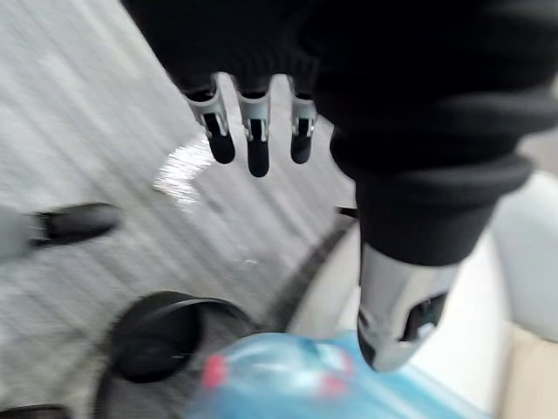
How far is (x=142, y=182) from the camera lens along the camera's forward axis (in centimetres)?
53.9

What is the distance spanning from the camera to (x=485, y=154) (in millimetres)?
46

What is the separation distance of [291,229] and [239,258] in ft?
0.57

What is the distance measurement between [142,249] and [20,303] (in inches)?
7.67

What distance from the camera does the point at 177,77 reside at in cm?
8.1

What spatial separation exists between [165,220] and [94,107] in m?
0.25

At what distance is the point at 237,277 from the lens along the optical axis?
0.63 m

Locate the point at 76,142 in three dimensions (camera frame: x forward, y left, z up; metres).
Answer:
(0.488, 0.389, 0.136)

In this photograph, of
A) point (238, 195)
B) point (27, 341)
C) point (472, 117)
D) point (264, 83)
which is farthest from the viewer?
point (238, 195)

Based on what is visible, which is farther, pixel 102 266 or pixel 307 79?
pixel 102 266

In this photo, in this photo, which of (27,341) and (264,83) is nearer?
(264,83)

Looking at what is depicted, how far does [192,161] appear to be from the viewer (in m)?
0.60

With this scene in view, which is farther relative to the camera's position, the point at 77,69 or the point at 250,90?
the point at 77,69

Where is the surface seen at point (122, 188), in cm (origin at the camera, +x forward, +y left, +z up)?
(52.0, 32.4, 5.4)

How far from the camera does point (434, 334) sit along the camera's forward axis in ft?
1.20

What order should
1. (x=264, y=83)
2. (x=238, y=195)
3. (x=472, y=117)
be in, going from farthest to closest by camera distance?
(x=238, y=195) > (x=264, y=83) > (x=472, y=117)

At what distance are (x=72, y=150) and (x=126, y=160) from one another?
86 millimetres

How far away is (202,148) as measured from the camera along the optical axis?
61.2 cm

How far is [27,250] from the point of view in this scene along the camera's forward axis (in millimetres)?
438

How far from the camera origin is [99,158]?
50.5 centimetres

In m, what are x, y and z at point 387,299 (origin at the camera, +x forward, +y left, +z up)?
(0.065, -0.025, -0.020)

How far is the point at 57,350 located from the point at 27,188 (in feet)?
0.92

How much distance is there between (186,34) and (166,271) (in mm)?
557
